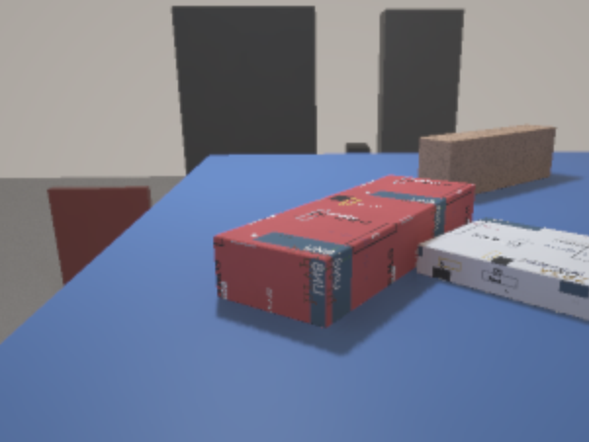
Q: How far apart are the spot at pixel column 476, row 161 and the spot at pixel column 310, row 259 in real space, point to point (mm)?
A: 410
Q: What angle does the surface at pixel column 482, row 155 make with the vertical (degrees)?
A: 0
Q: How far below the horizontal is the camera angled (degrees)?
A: 15
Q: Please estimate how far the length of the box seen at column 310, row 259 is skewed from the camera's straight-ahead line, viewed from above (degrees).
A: 37
